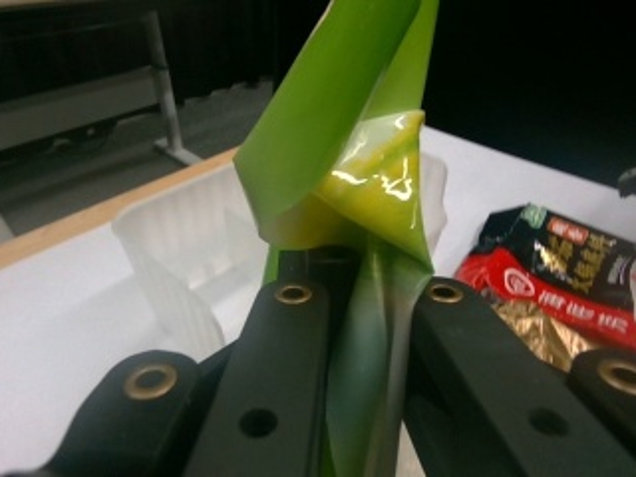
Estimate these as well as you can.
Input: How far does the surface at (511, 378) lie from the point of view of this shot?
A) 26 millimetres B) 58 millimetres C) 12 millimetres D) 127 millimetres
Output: B)
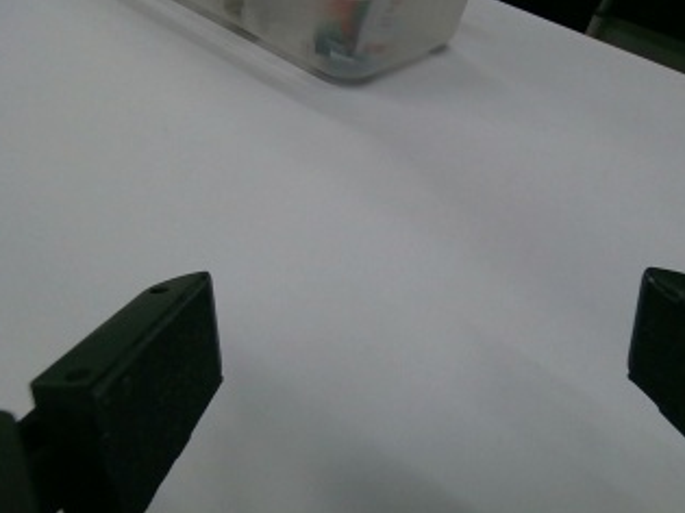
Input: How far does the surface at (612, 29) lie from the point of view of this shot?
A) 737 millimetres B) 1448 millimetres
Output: B)
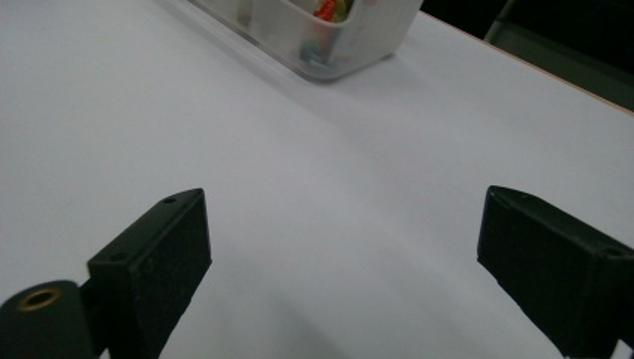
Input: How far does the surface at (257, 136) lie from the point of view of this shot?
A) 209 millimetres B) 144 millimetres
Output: A)
